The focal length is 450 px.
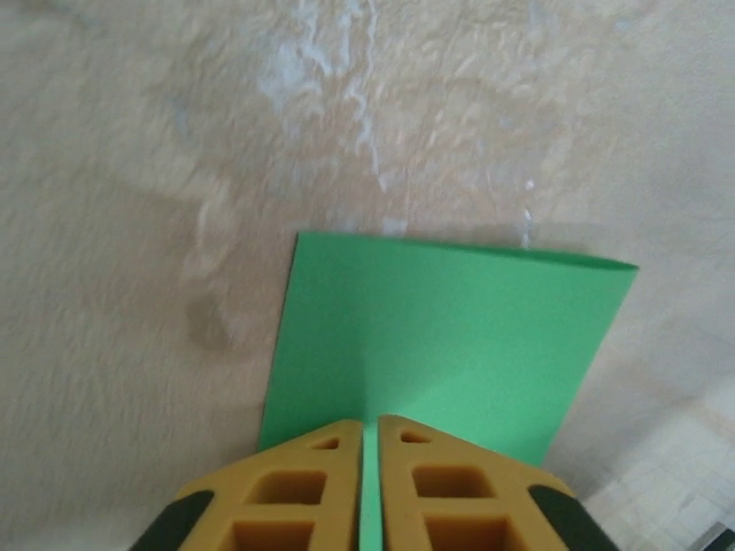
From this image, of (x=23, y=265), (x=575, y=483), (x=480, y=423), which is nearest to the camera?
(x=23, y=265)

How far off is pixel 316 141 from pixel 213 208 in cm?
1.8

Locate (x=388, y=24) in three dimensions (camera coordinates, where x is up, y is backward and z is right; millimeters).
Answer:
(37, -66, 4)

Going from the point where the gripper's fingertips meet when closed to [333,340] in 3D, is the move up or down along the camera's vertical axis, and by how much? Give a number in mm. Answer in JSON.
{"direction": "up", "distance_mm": 22}

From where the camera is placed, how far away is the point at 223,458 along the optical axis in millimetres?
82

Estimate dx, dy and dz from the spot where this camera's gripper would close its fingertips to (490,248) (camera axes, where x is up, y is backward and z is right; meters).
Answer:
(0.039, -0.003, 0.027)

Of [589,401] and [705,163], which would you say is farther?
[589,401]

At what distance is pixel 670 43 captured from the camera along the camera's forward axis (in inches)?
4.04

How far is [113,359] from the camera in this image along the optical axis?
64 mm

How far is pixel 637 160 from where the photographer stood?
11.4 centimetres

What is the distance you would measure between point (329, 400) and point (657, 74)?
106 mm

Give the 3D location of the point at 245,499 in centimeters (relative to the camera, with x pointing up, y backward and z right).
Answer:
(-3.2, -6.2, -1.7)

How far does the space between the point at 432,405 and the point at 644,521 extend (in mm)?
242

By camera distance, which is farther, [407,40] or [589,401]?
[589,401]

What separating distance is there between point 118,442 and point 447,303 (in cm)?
6.5

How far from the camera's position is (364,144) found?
0.07m

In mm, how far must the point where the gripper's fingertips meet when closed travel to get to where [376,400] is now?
8

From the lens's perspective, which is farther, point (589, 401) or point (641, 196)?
point (589, 401)

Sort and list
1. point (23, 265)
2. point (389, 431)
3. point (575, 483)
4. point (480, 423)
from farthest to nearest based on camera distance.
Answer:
1. point (575, 483)
2. point (480, 423)
3. point (389, 431)
4. point (23, 265)

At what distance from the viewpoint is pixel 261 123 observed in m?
0.06

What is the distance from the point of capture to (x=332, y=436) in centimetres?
8.2

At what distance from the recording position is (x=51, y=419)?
0.06 metres

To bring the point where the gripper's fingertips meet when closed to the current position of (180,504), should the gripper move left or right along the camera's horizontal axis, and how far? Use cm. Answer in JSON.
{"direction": "left", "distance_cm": 2.6}

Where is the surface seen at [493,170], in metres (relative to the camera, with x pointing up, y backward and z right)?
(0.020, -0.089, 0.026)

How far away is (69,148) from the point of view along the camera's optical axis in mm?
52

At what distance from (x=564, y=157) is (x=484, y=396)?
0.06 metres
